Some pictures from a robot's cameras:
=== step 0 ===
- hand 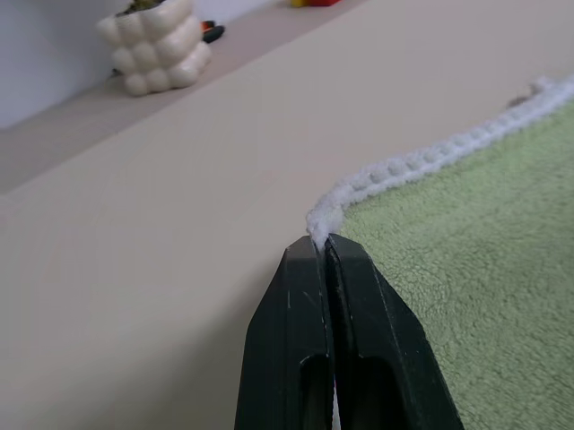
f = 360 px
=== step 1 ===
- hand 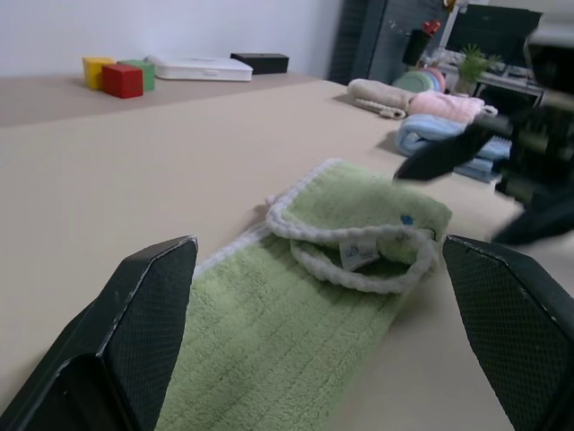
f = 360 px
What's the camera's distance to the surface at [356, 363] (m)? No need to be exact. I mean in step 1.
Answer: 0.17 m
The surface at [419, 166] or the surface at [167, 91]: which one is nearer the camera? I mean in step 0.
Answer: the surface at [419, 166]
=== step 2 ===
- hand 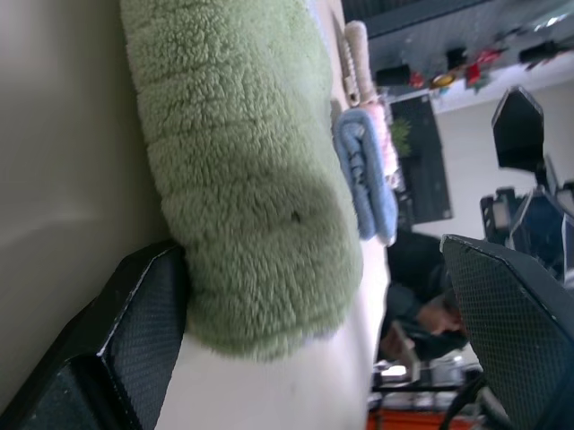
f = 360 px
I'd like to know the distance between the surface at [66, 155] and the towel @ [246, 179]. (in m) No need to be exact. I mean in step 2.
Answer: 0.04 m
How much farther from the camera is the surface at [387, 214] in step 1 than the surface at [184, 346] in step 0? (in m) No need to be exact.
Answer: 0.12 m
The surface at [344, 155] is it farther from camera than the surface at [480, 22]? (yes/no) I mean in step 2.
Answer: no
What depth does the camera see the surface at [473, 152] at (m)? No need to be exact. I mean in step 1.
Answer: 0.24 m
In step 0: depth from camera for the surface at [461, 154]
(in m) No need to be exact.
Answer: 0.13 m
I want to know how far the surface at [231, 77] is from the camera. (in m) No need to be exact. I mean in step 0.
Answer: 0.36 m
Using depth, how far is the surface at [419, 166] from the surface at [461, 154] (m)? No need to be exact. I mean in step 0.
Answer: 0.02 m
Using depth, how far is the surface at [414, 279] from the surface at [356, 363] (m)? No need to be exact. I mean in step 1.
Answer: 0.07 m
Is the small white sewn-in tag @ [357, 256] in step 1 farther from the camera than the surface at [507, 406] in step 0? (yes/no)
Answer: yes
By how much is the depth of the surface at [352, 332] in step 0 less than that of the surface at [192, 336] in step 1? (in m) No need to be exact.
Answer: 0.11 m
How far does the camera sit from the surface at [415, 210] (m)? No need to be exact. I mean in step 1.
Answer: 0.25 m
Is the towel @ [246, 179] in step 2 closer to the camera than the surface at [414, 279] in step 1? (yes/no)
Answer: yes
